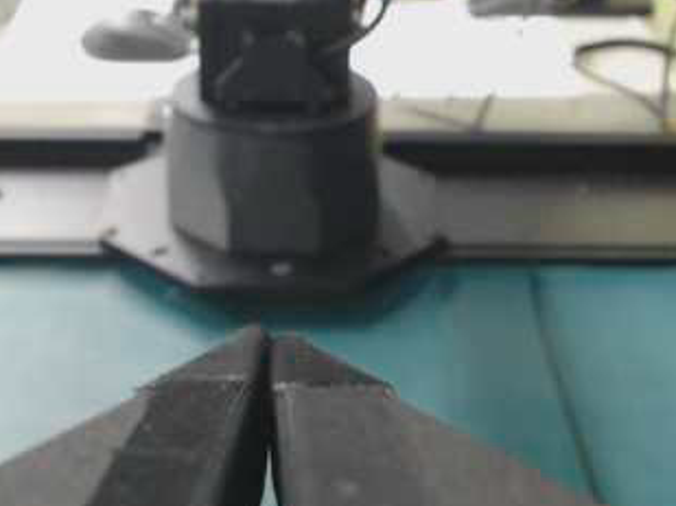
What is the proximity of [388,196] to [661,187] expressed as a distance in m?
0.17

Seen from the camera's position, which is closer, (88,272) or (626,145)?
(88,272)

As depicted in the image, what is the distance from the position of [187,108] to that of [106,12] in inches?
26.17

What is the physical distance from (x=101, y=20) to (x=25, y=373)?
25.20 inches

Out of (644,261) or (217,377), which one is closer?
(217,377)

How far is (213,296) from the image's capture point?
2.131 feet

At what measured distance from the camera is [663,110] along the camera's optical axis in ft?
3.60

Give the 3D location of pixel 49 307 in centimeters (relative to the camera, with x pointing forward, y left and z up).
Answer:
(66.6, 13.6, -2.6)

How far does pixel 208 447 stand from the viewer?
112 mm

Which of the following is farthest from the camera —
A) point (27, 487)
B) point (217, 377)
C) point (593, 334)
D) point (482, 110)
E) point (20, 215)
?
point (482, 110)

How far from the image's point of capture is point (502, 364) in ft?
2.02

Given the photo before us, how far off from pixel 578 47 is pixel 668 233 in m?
0.50

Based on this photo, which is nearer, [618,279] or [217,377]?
[217,377]

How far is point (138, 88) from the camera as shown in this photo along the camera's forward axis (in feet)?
3.60

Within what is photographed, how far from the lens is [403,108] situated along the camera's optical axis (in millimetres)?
1083

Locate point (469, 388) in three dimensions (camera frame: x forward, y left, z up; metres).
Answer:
(0.596, -0.055, -0.057)

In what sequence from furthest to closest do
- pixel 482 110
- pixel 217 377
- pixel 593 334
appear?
pixel 482 110 > pixel 593 334 > pixel 217 377

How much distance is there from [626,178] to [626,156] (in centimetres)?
1.6

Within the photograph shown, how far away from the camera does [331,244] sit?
650 millimetres

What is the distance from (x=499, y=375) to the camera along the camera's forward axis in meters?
0.61

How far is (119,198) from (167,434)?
1.998ft

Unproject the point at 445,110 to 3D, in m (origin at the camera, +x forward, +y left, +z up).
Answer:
(1.081, -0.081, 0.107)

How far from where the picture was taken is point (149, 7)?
1.27 m
